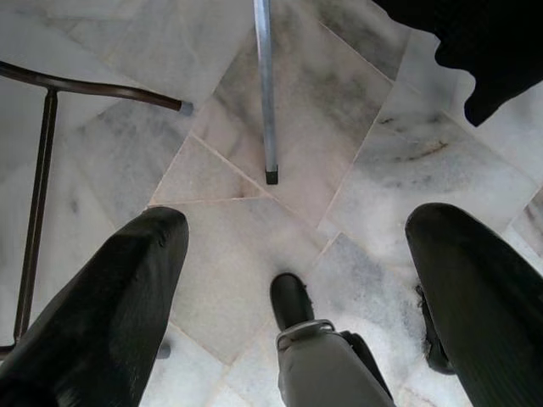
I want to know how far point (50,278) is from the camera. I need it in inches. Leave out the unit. 25.6
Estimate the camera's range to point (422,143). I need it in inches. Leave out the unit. 26.3
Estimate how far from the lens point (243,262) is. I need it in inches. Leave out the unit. 25.5
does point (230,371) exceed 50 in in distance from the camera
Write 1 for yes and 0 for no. 0
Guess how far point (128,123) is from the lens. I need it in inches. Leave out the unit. 26.5
